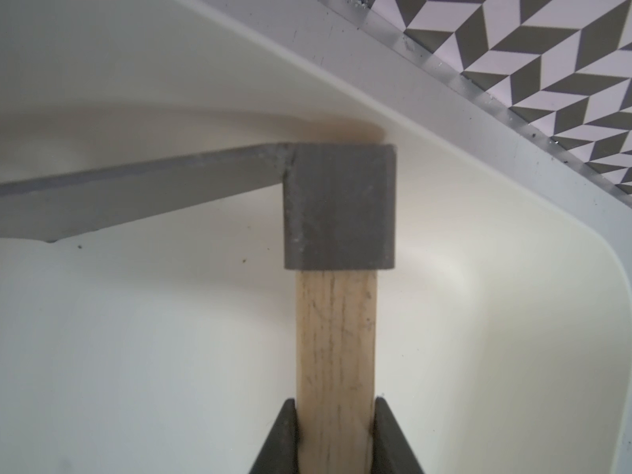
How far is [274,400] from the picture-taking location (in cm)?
13.8

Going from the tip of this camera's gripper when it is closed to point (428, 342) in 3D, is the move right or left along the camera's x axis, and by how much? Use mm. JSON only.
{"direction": "right", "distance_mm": 69}

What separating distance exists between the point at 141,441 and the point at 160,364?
0.109ft

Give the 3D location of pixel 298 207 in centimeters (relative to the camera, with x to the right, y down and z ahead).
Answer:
(-0.4, -0.7, 6.8)

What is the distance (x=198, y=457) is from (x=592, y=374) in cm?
20.1

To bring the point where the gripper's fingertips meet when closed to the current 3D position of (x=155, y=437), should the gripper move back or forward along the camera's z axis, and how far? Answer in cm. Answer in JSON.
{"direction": "forward", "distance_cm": 2.4}

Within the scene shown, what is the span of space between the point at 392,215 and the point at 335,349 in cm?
3.7

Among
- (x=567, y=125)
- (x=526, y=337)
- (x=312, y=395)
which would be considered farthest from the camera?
(x=567, y=125)

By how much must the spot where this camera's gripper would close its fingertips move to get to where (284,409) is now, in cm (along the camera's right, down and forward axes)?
(-0.8, -0.2, -1.1)

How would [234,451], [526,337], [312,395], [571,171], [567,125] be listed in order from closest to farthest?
[312,395] → [234,451] → [526,337] → [567,125] → [571,171]

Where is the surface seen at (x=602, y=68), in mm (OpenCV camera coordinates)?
(203, -113, 197)

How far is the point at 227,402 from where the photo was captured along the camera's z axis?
129 millimetres

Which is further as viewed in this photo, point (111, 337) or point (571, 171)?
point (571, 171)

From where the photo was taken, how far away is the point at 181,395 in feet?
0.40

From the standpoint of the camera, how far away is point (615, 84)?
204 mm

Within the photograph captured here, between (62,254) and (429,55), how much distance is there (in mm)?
263

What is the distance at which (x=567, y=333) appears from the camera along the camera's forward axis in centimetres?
13.9

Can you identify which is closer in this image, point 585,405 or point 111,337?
point 111,337

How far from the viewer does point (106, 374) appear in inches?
4.37

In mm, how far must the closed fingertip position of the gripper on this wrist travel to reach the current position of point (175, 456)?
82

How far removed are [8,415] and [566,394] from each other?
0.26 m

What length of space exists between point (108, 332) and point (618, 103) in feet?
1.21

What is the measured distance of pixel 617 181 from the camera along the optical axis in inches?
11.38

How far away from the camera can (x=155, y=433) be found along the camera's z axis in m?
0.12

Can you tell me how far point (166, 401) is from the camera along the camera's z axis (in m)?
0.12

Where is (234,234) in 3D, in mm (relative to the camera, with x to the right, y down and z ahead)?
(-40, -1, 129)

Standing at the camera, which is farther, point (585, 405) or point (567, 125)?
point (567, 125)
